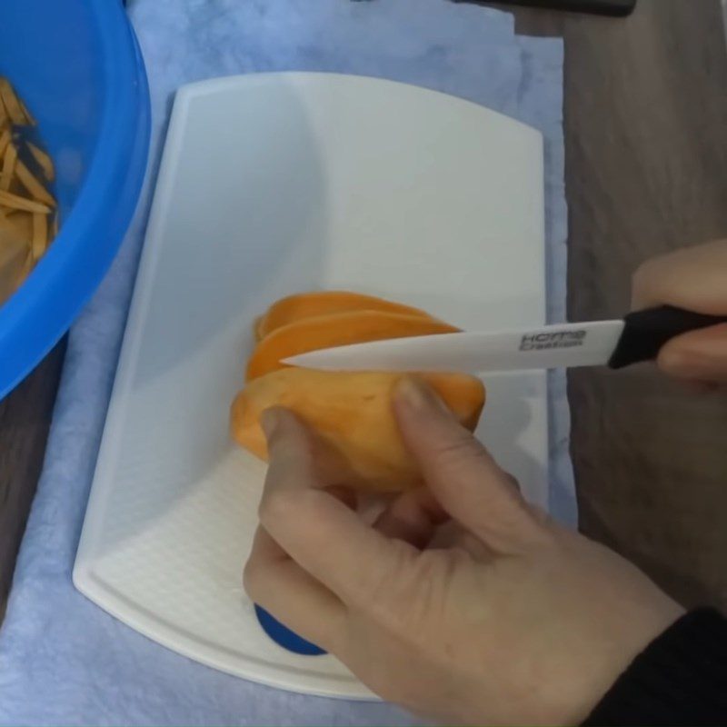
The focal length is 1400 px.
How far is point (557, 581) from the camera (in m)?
0.45
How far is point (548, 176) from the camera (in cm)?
69.0
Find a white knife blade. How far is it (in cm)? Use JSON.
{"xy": [476, 350], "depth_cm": 52.3}
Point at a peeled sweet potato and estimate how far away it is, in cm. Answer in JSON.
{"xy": [351, 417], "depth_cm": 51.9}
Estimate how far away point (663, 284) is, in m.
0.53
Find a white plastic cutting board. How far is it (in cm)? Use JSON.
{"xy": [264, 246], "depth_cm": 62.2}
